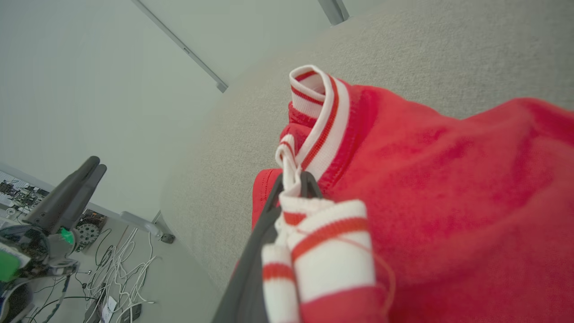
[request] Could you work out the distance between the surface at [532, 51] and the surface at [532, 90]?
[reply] Around 0.037 m.
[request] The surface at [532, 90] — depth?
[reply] Around 0.128 m.
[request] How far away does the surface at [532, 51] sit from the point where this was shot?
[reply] Around 0.140 m.
